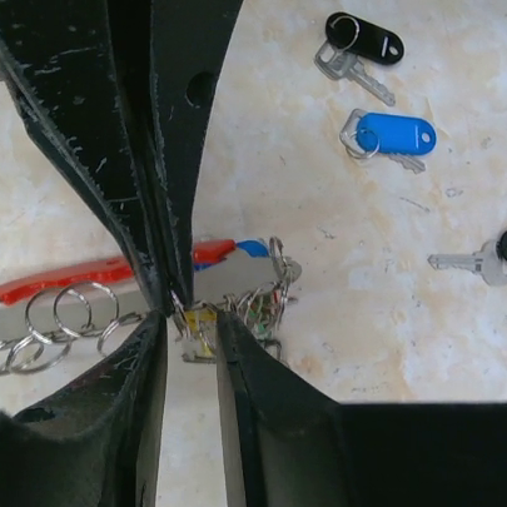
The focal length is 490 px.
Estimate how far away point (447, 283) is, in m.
0.276
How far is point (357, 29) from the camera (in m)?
0.268
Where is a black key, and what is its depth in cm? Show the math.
Pixel: (354, 36)
Opposite edges: (325, 25), (403, 52)
Apparent span = √((403 − 325)² + (52 − 25)²) = 83 px
Real span ≈ 4.9 cm
Distance from the camera = focal length × real span / apparent span = 490 × 4.9 / 83 = 28.9 cm
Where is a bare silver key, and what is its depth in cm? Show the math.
Pixel: (336, 63)
Opposite edges: (316, 54), (385, 87)
Apparent span = √((385 − 316)² + (87 − 54)²) = 76 px
Real span ≈ 4.4 cm
Distance from the camera = focal length × real span / apparent span = 490 × 4.4 / 76 = 28.4 cm
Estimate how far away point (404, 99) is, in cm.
28.2
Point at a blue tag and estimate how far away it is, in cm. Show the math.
Pixel: (399, 134)
Opposite edges: (395, 153), (398, 115)
Apparent span = √((398 − 395)² + (153 − 115)²) = 38 px
Real span ≈ 2.1 cm
Distance from the camera = focal length × real span / apparent span = 490 × 2.1 / 38 = 27.1 cm
